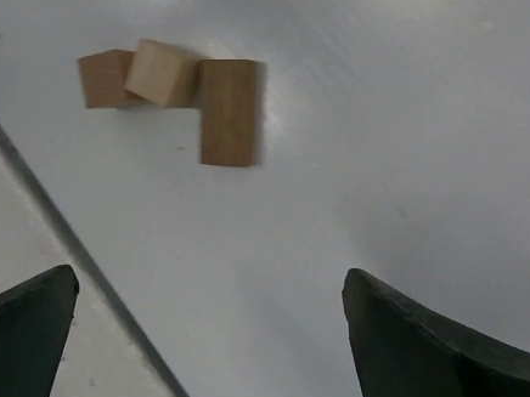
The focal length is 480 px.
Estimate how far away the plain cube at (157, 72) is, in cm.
26.5
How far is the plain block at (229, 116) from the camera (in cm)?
26.5
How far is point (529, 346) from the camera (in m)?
0.247
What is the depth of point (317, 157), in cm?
26.8
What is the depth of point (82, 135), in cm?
32.7
